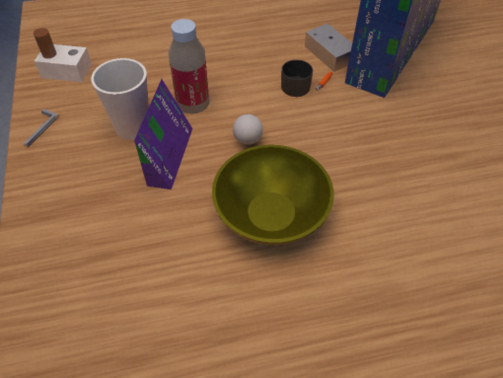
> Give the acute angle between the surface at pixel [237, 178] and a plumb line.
Approx. 42°.
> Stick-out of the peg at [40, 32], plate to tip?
Approx. 0.04 meters.
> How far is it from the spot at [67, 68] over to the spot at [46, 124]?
Approx. 0.10 meters.
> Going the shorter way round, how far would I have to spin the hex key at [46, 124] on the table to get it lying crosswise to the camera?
Approx. 65°.
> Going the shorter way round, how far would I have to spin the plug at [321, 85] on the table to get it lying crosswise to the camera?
Approx. 58°.
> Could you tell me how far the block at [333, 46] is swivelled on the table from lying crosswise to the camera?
Approx. 57°.
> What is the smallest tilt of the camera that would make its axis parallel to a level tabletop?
Approx. 53°.
